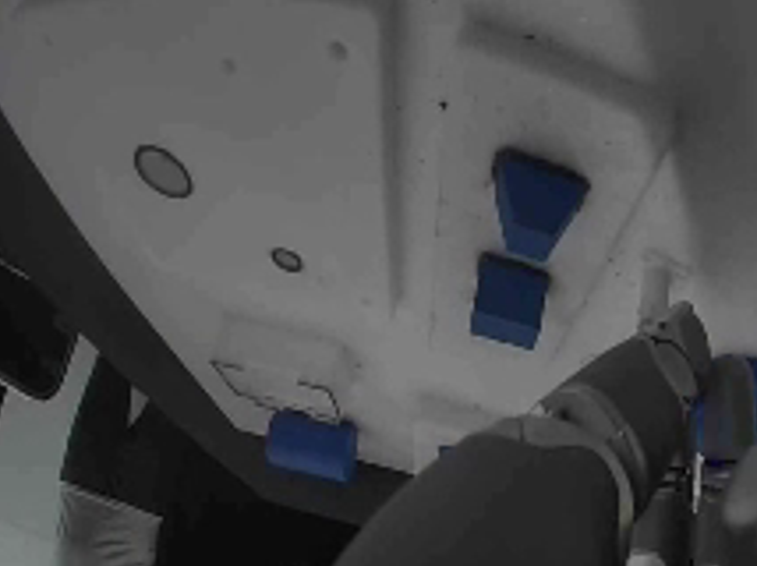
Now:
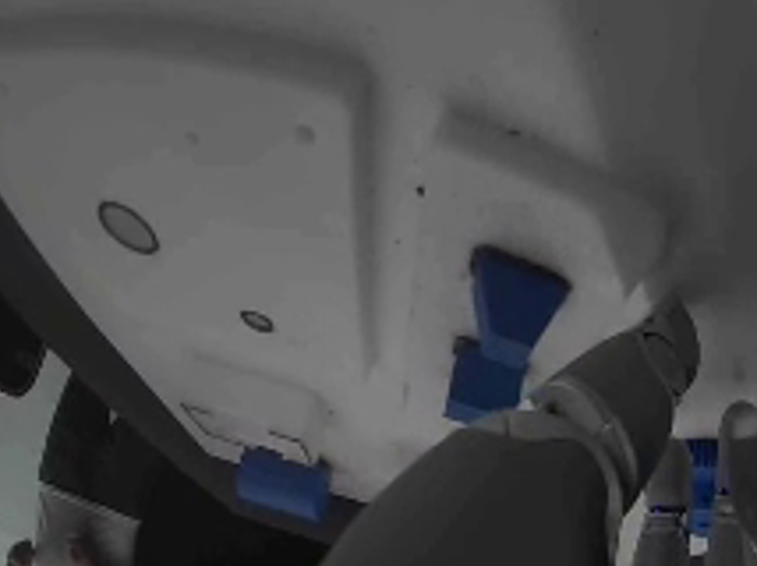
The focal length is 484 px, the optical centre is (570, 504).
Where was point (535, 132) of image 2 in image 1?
[551, 37]
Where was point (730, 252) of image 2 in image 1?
[740, 145]
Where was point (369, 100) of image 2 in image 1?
[396, 18]
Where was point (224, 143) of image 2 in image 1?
[259, 70]
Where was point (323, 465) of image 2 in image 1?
[350, 426]
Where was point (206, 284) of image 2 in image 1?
[237, 226]
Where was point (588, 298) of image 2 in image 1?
[605, 196]
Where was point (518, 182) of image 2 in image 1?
[536, 79]
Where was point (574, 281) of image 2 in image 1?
[592, 178]
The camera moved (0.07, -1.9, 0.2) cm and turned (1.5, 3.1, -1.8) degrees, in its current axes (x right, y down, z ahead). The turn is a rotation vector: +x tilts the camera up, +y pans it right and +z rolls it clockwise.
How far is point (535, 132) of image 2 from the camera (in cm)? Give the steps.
In image 1: (551, 37)
Lens distortion: too large to triangulate
Depth ≈ 8.5 cm
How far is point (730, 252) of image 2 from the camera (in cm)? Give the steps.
In image 1: (740, 145)
Lens distortion: too large to triangulate
Depth ≈ 10.2 cm
